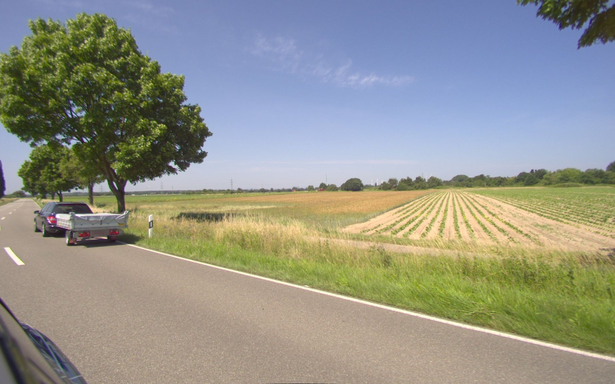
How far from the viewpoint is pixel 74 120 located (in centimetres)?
1834

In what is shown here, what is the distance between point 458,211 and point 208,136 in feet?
89.0

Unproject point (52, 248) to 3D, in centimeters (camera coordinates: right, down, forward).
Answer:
(-804, 178, 1024)

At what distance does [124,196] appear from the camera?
22775mm

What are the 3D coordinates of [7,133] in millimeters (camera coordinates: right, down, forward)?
(-14804, -2809, 16010)

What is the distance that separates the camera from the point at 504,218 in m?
26.8

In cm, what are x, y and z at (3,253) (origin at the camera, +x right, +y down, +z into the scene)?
(-849, 174, 906)

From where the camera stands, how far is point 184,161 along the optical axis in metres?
24.2

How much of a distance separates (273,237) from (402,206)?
127ft

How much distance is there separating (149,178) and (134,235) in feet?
43.7

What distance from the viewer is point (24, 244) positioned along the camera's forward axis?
11213 mm

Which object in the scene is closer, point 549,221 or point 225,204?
point 549,221

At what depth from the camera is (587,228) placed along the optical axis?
1915 cm

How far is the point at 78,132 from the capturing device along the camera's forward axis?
63.6ft

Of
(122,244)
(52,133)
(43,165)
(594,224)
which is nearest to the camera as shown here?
(122,244)

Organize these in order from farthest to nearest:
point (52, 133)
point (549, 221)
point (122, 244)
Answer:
point (549, 221) → point (52, 133) → point (122, 244)

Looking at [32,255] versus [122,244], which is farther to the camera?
[122,244]

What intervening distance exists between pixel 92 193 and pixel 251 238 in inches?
1546

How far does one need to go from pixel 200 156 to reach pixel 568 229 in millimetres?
23888

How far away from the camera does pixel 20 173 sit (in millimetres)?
57999

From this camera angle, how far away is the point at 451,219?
26.9 metres

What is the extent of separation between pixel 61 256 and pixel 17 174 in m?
66.9

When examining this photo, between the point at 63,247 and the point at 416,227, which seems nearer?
the point at 63,247
